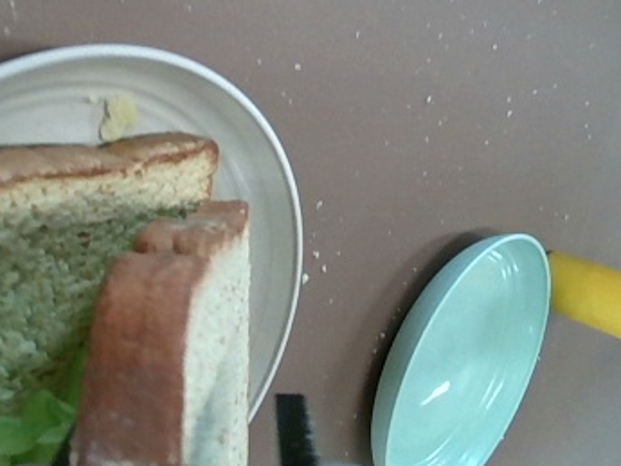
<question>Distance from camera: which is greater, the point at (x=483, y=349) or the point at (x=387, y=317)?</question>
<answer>The point at (x=483, y=349).</answer>
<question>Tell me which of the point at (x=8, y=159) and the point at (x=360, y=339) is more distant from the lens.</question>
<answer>The point at (x=360, y=339).</answer>
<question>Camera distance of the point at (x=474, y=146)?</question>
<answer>44.4 cm.</answer>
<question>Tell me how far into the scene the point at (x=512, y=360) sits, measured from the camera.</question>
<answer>55.3 cm.</answer>
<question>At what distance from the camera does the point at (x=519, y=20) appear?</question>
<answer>43.6 cm.</answer>
